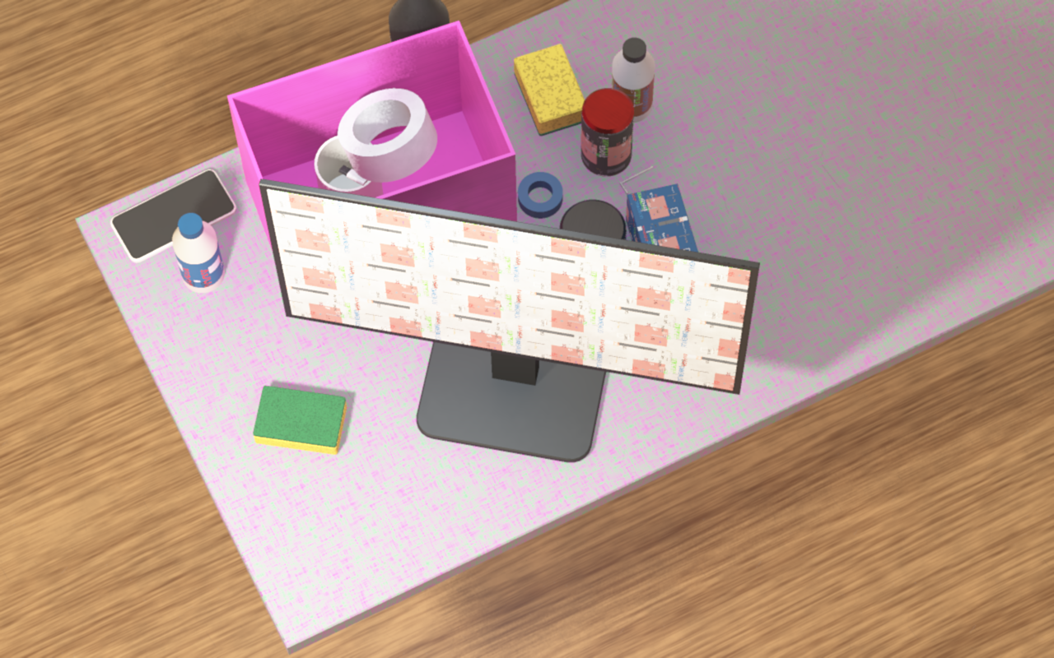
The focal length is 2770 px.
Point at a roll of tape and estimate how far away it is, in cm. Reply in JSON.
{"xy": [380, 119], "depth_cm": 346.2}
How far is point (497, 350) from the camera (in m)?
3.34
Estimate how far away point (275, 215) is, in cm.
311.8
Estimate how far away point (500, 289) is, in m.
3.18
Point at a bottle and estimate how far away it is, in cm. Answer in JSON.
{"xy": [635, 76], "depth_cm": 350.6}
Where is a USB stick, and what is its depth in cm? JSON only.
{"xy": [352, 175], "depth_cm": 345.0}
